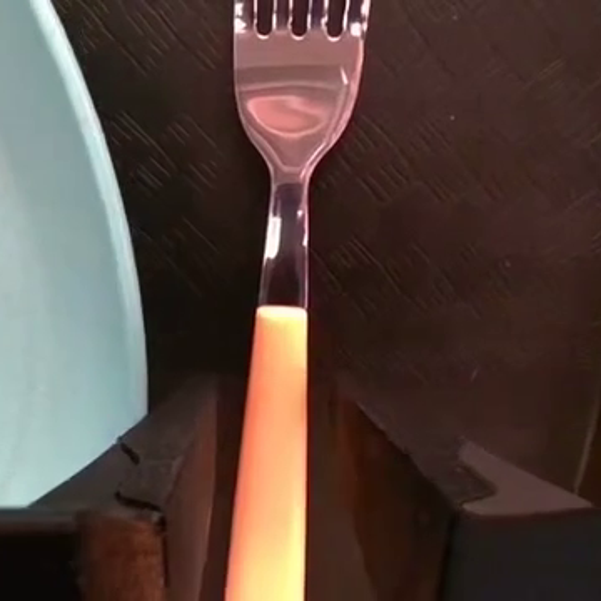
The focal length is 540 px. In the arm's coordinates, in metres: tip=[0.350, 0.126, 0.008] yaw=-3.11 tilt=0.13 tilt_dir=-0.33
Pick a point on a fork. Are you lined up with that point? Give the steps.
Fork: at (286, 266)
Going straight down, the gripper lands at: (279, 393)
Offset right in the image: about 0.000 m
Offset up in the image: about 0.024 m
Image right, in the arm's axes = (cos(yaw), sin(yaw)) = (cos(-3.11), sin(-3.11)) = (-1.000, -0.032)
Image up, in the arm's axes = (-sin(yaw), cos(yaw)) = (0.032, -1.000)
Move = offset right * image right + offset up * image up = 0.000 * (-1.000, -0.032) + 0.024 * (0.032, -1.000) = (0.001, -0.024) m
New position = tip + move = (0.350, 0.126) + (0.001, -0.024) = (0.351, 0.102) m
Distance to move = sqrt(0.001^2 + (-0.024)^2) = 0.024 m
Lined up (within 0.02 m)? 0.024 >= 0.02, so no
